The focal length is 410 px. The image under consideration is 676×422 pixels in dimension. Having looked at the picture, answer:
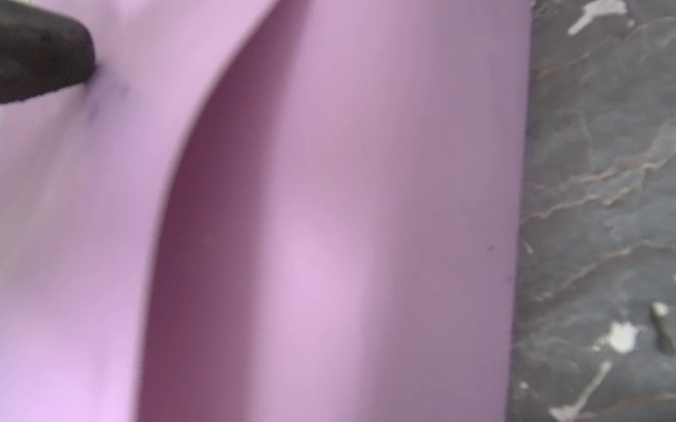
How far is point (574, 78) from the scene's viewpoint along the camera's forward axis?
11.0 cm

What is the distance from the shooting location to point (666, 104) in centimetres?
9.8

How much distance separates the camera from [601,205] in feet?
0.317

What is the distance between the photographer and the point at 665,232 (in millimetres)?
89

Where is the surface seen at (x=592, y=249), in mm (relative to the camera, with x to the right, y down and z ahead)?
(54, 9, 94)

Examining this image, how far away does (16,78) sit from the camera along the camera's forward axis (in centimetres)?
7.3

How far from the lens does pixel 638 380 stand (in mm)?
82

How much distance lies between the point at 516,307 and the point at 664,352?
26mm

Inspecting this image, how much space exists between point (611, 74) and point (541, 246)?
0.129ft

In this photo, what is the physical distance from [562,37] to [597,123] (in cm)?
2.5

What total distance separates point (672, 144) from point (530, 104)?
30 mm

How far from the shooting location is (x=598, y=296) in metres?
0.091

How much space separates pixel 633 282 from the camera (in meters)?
0.089

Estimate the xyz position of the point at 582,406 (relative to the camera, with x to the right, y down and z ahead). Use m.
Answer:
(0.049, 0.037, 0.085)

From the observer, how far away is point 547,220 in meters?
0.101

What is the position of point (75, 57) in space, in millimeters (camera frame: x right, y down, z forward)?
(-49, -27, 76)
